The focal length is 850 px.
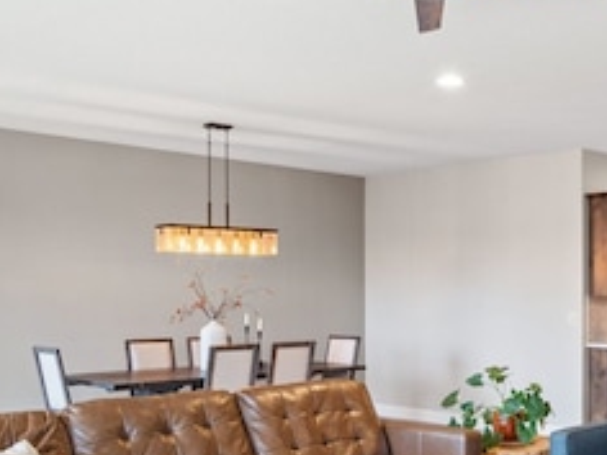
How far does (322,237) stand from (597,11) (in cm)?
601

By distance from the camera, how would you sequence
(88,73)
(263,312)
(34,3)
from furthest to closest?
1. (263,312)
2. (88,73)
3. (34,3)

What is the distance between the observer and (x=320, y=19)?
428 centimetres

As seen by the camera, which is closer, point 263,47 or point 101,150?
point 263,47

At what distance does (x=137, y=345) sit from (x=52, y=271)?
1.07m

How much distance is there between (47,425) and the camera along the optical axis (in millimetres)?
3791

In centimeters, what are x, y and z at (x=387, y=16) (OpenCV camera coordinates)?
(42, -101, 416)

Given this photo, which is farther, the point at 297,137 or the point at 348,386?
the point at 297,137

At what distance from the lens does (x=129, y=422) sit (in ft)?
13.0

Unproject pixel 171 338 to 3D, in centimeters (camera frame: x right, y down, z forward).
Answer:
(-118, 105, 837)

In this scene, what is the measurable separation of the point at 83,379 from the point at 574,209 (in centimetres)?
437

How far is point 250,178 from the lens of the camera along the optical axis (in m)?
9.22

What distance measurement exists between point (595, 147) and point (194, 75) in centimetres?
387

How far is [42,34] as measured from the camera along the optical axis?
4852 mm

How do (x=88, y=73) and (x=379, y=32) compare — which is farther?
(x=88, y=73)

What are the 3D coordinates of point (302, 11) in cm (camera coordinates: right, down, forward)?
(2, -101, 418)

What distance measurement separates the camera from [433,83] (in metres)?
5.41

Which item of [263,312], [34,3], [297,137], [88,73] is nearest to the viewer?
[34,3]

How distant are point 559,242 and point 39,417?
5.27 meters

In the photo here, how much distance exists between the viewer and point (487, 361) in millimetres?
8410

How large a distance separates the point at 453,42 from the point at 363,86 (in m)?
1.15

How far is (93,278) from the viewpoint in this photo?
322 inches

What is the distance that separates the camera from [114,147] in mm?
8373
